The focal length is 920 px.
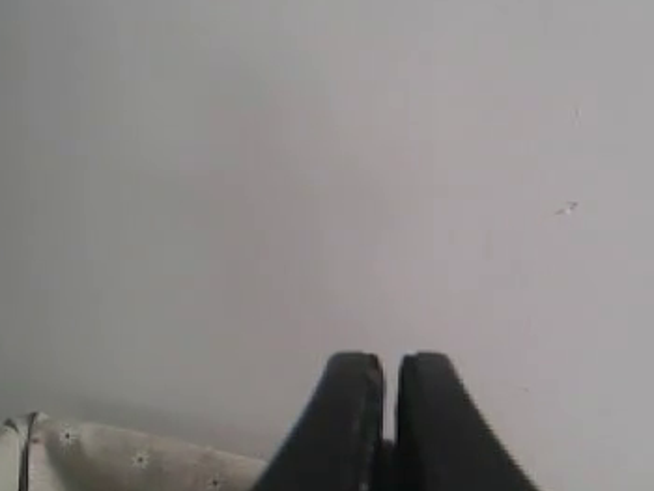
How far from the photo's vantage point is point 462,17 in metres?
0.507

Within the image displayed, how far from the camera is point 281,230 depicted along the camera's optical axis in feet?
1.847

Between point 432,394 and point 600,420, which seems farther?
point 600,420

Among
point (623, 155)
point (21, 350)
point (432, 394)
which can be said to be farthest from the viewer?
point (21, 350)

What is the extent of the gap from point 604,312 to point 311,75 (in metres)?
0.218

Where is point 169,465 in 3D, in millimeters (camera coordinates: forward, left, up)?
(566, 92, -129)

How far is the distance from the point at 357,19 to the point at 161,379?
261mm

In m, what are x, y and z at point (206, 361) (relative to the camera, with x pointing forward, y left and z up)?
(0.596, 0.075, -0.072)

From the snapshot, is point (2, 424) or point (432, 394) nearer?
point (432, 394)

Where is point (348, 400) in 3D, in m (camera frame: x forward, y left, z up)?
(0.102, -0.002, -0.017)

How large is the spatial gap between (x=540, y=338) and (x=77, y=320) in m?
0.293

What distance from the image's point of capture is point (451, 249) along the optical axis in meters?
0.539

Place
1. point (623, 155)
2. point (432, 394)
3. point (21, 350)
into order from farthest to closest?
1. point (21, 350)
2. point (623, 155)
3. point (432, 394)

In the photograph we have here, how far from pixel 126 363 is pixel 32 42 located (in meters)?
0.210

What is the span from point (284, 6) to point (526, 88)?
14.8 cm

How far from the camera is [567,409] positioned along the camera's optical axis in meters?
0.545

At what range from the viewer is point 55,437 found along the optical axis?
584 millimetres

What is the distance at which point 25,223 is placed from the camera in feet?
1.984

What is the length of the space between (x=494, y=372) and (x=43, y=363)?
0.292 metres

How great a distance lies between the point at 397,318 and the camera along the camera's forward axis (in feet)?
1.830

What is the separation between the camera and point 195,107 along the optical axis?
558mm

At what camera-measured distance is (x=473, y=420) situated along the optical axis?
9.6 centimetres

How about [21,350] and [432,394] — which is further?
[21,350]
